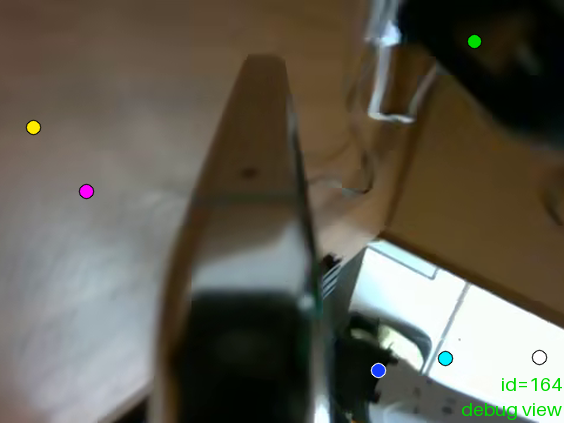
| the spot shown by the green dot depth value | 16 centimetres |
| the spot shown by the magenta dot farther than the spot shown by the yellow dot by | 4 centimetres |
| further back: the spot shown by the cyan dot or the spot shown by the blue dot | the spot shown by the cyan dot |
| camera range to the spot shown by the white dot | 233 centimetres |
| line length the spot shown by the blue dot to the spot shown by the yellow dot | 39 centimetres |
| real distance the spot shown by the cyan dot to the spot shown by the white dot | 55 centimetres |
